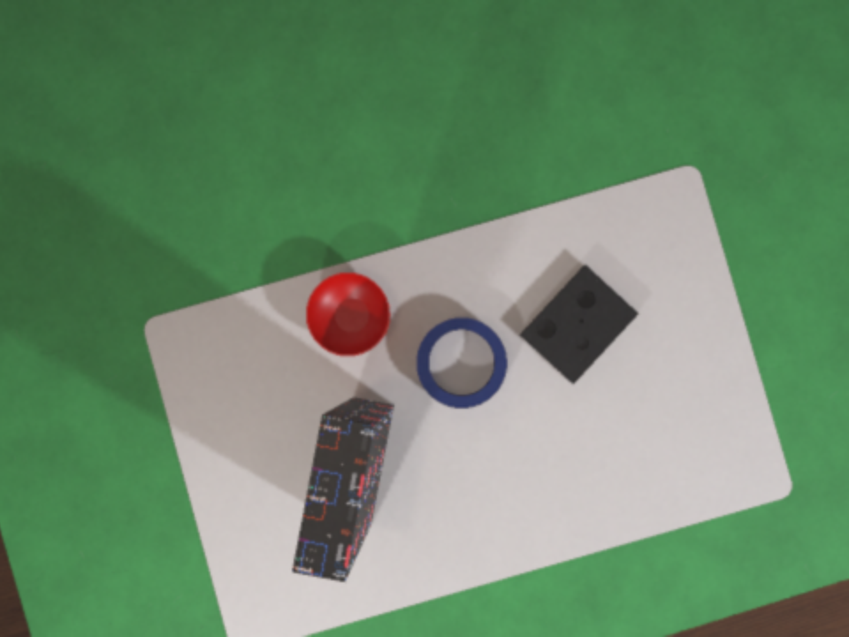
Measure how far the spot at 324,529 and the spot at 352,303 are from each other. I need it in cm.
29.5 cm
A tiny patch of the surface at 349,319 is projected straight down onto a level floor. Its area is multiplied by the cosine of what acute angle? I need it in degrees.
0°
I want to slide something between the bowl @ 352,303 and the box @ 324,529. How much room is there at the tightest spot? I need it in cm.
4.8 cm
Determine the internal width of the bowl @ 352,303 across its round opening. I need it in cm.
9.2 cm
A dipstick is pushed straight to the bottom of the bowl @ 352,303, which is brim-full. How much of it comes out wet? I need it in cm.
3.2 cm
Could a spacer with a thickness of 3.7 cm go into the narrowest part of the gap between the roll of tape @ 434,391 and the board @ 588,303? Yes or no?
No
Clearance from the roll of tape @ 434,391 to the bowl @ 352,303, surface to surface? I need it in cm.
4.1 cm
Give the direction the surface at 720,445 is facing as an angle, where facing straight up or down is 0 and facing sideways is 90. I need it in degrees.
0°
